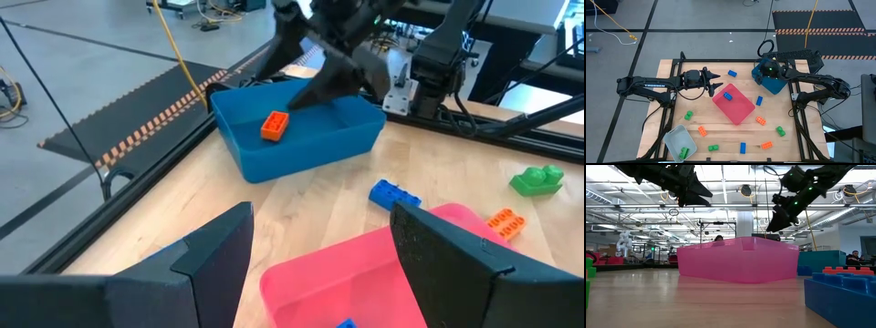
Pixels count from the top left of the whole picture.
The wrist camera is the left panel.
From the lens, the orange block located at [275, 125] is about 51.8 cm away.
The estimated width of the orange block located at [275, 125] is 4.1 cm.
